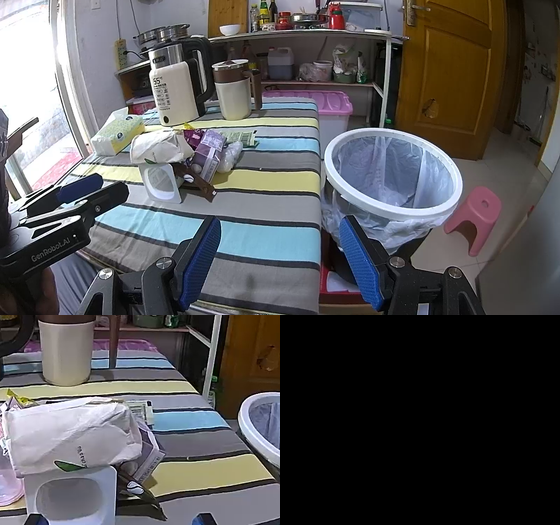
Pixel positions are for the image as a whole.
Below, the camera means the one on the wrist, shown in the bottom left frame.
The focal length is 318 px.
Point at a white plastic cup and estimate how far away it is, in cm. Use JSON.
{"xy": [75, 505], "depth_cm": 22.0}
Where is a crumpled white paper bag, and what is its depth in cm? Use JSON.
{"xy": [70, 432], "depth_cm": 19.4}
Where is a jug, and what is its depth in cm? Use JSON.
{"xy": [70, 334], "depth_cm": 41.8}
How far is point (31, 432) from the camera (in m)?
0.19
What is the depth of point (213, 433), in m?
0.37
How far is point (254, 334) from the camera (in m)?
1.26
